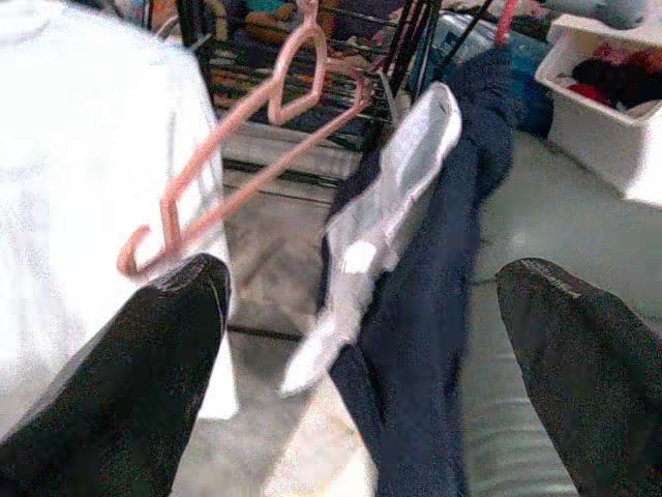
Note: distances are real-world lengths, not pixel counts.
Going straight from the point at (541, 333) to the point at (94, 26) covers 40.2 cm.
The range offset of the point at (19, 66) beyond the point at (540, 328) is 22.5 cm.
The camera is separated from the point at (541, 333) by 8.4 cm.
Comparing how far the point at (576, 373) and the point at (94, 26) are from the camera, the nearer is the point at (576, 373).
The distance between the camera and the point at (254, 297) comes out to 110.2 cm.
